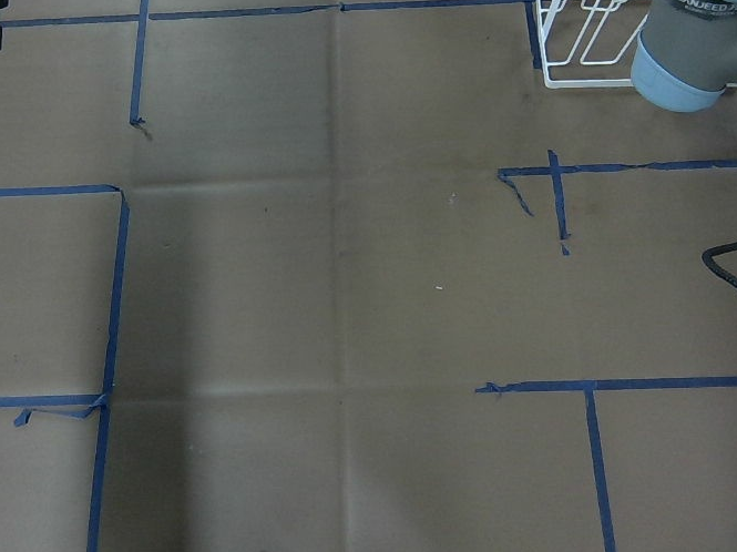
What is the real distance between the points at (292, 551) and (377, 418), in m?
0.147
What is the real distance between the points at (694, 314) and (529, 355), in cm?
17.7
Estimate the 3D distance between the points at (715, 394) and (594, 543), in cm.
19.3
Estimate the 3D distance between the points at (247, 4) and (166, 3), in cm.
10.5
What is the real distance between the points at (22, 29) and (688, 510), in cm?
92.7
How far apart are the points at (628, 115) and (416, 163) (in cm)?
25.5
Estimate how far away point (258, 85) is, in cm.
94.5
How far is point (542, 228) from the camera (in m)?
0.846
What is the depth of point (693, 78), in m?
0.611
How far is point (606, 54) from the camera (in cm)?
93.0
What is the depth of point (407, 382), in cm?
78.4
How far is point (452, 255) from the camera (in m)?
0.838
